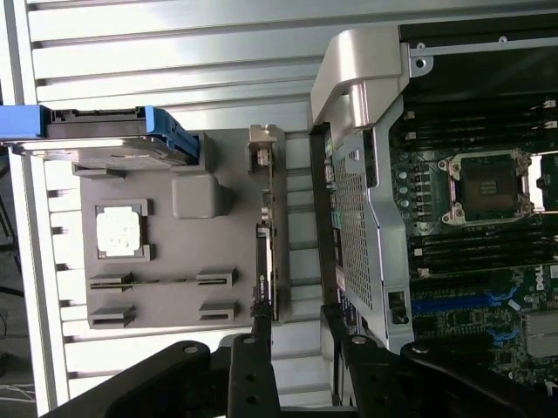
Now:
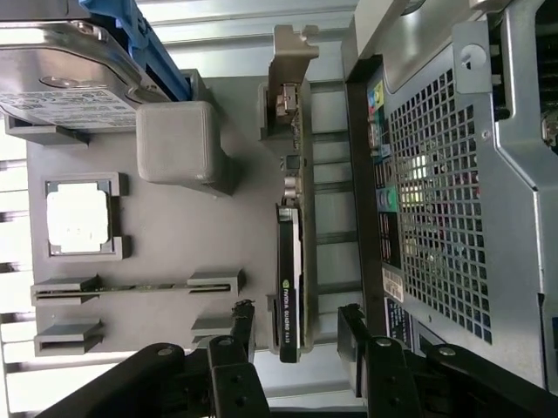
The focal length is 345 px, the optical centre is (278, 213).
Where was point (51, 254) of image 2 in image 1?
[99, 257]
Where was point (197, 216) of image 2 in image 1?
[203, 230]
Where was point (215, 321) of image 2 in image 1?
[217, 305]
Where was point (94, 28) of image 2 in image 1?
[151, 138]
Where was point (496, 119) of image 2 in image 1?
[368, 187]
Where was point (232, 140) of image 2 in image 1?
[228, 175]
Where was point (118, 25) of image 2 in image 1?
[163, 136]
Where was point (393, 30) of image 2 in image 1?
[337, 104]
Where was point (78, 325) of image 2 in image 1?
[117, 308]
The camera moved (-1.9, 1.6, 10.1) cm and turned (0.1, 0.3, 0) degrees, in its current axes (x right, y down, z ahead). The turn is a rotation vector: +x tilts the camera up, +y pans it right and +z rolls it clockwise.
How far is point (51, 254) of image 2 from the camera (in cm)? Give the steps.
In image 1: (99, 257)
Lens distortion: small
Without the rotation = (99, 257) rotated by (-0.1, -0.3, 0) degrees = (97, 258)
Parallax in x = 97 − 51 = 46 px
Pixels from centre = 97 − 278 = -181 px
Depth = (focal length × move right − pixels from centre × move ahead) / parallax = (345 × (-1.9) − (-181) × 10.1) / 46 = (-655.5 − (-1828.1)) / 46 = 1172.6 / 46 = 25.5 cm
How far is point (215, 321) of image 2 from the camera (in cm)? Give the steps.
In image 1: (217, 305)
Lens distortion: small
Without the rotation = (217, 305) rotated by (-0.1, -0.3, 0) degrees = (215, 306)
Parallax in y = 306 − 321 = -15 px
Pixels from centre = 306 − 213 = 93 px
Depth = (focal length × move down − pixels from centre × move ahead) / parallax = (345 × 1.6 − 93 × 10.1) / (-15) = (552 − 939.3) / (-15) = -387.3 / (-15) = 25.8 cm
